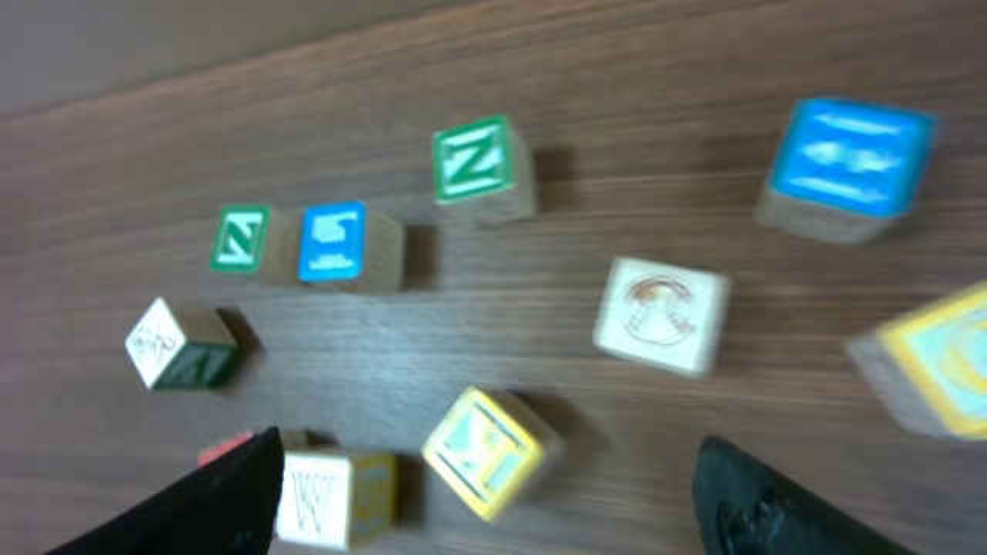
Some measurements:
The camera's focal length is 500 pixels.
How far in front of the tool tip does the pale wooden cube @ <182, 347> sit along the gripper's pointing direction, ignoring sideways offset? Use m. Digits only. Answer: 0.112
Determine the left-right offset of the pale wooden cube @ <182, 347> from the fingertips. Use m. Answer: 0.135 to the left
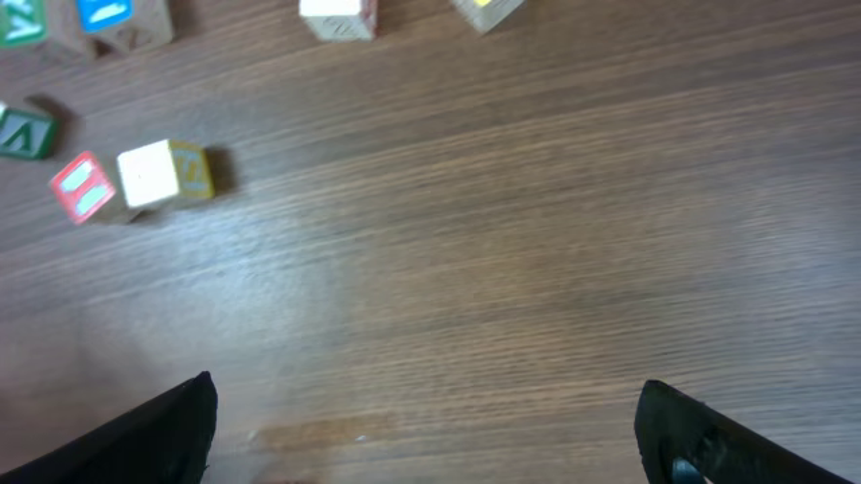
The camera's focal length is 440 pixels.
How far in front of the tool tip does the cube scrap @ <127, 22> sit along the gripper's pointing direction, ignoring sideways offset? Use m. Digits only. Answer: 0.183
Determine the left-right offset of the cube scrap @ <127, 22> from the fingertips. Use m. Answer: 0.160 to the left
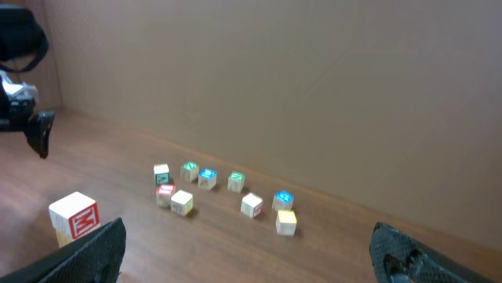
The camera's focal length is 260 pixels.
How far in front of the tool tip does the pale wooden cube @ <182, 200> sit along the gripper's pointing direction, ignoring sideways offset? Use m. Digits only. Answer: 0.311
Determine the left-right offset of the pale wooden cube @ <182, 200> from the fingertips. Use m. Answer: 0.125 to the left
